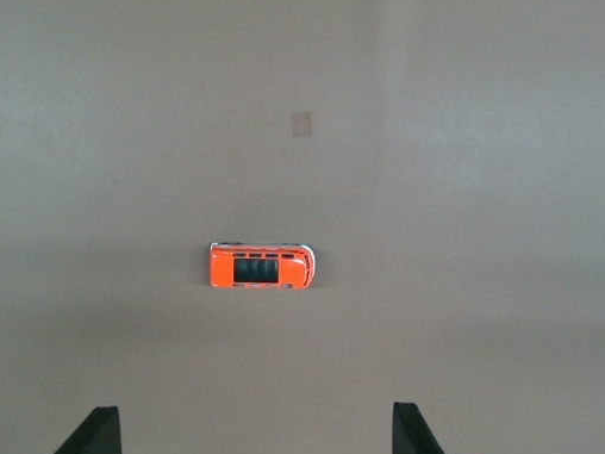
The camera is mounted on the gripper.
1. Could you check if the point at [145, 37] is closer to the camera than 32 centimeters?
no
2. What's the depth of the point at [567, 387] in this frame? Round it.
60 centimeters
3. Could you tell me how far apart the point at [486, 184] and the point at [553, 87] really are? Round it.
14 centimeters
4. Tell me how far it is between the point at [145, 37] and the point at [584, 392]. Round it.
71 centimeters
